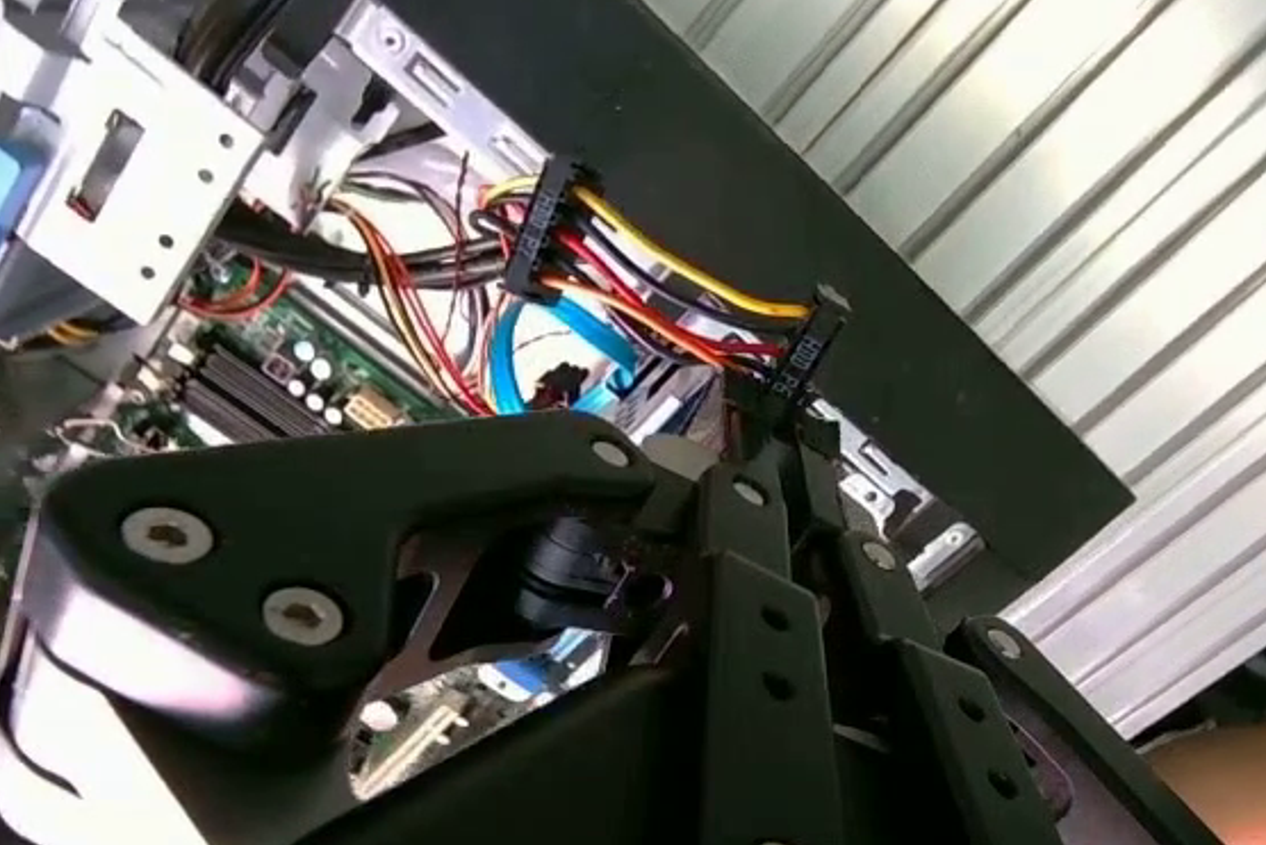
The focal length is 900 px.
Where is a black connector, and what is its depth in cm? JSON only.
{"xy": [549, 206], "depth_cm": 20.1}
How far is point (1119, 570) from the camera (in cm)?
45.2
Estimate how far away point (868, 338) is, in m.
0.21
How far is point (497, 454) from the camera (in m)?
0.10
